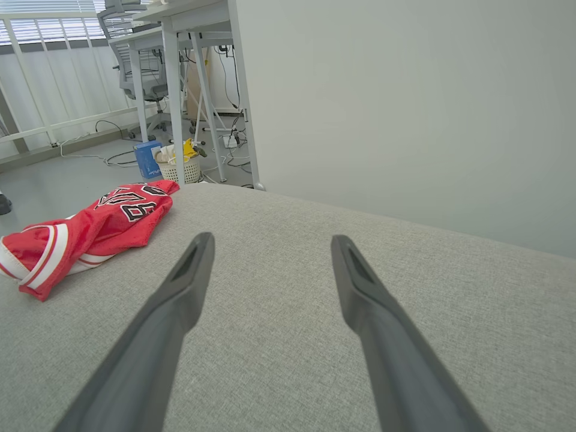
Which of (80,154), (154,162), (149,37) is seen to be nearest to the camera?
(149,37)

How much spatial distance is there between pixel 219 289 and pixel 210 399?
0.110 meters

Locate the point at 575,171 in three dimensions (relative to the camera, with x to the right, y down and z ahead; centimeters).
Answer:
(42.5, -6.5, 45.6)

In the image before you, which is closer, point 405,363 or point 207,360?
point 405,363

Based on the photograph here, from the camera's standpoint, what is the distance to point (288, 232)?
393 mm

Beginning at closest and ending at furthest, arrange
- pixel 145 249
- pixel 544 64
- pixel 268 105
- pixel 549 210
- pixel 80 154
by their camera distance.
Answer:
pixel 145 249, pixel 544 64, pixel 549 210, pixel 268 105, pixel 80 154

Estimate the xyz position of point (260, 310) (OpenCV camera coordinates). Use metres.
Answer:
(-0.026, 0.088, 0.274)

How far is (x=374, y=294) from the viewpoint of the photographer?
8.2 cm

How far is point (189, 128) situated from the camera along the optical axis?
9.243 feet

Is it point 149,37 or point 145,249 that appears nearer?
point 145,249

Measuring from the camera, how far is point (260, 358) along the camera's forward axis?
9.10 inches

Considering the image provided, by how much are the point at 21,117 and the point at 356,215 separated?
10.504ft

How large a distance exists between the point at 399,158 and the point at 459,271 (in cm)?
34.7

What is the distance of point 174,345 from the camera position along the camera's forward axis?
7.3cm

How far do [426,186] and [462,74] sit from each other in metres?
0.205

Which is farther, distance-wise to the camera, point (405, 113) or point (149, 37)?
point (149, 37)

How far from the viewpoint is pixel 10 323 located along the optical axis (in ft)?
0.957

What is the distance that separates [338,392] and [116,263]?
0.305 meters

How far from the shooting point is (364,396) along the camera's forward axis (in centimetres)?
20.1

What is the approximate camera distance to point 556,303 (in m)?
0.266

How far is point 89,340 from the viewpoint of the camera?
26.1 cm

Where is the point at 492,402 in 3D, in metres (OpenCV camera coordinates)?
(0.130, 0.119, 0.194)

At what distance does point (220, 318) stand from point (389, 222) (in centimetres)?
26.8
